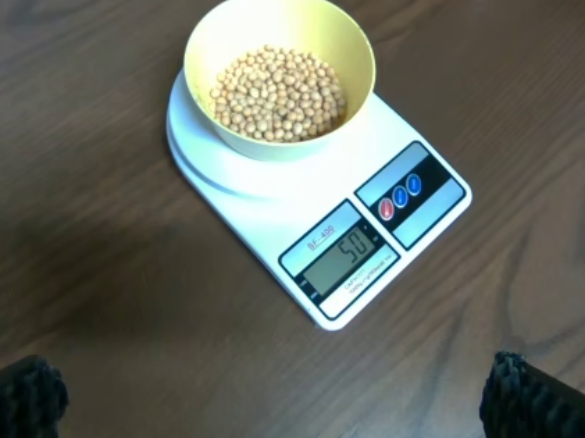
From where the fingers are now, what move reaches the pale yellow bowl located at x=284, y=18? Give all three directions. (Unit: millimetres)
right 5 / up 65 / forward 273
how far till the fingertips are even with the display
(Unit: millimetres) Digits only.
196
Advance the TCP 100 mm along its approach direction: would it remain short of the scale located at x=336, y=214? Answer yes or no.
yes
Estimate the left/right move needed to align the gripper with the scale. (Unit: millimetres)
right 41
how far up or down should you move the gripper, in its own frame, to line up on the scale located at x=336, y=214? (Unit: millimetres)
down 57
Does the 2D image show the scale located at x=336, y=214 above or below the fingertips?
above
